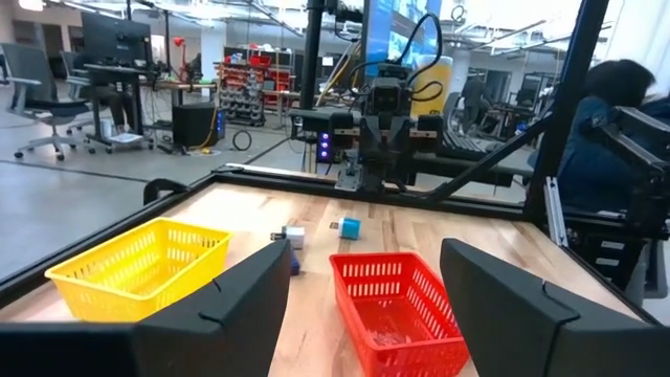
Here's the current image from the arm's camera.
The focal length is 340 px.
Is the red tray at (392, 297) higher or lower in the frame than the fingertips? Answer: The red tray at (392, 297) is lower in the frame.
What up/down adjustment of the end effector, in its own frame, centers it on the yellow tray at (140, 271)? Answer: Roughly 6.9 inches down.
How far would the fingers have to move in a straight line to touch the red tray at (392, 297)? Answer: approx 12.8 inches
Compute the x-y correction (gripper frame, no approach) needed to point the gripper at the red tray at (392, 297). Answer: The gripper should go 2.1 inches right and 8.1 inches down.
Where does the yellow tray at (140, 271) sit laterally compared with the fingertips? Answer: 9.9 inches left, approximately.
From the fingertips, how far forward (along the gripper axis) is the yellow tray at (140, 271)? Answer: Approx. 10.0 inches.
